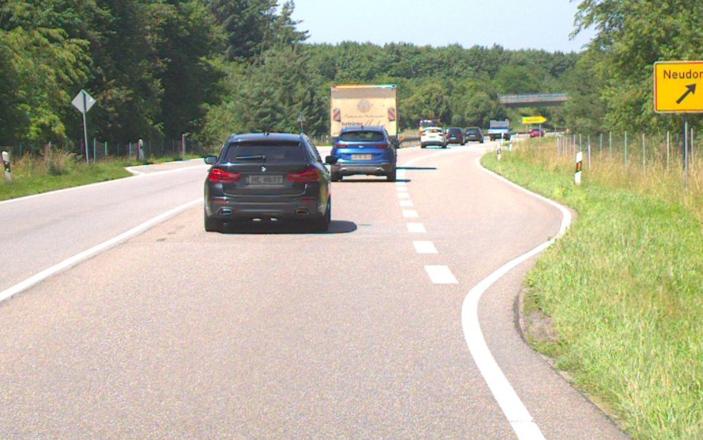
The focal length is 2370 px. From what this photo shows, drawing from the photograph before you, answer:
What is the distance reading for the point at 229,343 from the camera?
1696 centimetres

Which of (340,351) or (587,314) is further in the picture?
(587,314)

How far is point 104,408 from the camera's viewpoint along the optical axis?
510 inches

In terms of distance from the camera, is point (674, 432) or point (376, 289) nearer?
point (674, 432)

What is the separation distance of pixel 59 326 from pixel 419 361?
3.59m

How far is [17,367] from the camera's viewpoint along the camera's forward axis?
49.2 ft

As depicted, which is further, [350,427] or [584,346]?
[584,346]

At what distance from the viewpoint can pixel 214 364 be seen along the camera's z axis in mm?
15389

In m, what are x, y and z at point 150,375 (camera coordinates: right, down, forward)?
(-1.24, 0.95, 14.68)

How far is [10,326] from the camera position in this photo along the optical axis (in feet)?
59.2

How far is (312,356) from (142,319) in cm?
328

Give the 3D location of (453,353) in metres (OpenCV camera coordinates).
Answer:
(0.70, 0.91, 16.39)

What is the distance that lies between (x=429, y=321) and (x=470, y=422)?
21.7ft

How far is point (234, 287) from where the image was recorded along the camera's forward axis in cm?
2251

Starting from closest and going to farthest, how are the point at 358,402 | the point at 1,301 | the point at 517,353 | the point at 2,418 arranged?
the point at 2,418
the point at 358,402
the point at 517,353
the point at 1,301

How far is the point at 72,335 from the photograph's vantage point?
1743cm

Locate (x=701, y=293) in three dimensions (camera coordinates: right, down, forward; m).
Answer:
(3.05, 0.63, 20.68)

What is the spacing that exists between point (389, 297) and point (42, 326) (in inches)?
177

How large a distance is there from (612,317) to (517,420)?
5.82m

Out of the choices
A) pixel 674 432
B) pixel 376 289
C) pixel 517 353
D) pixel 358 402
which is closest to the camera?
pixel 674 432

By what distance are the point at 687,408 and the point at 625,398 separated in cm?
169

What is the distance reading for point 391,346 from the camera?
16.7m

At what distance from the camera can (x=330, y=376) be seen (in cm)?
1474
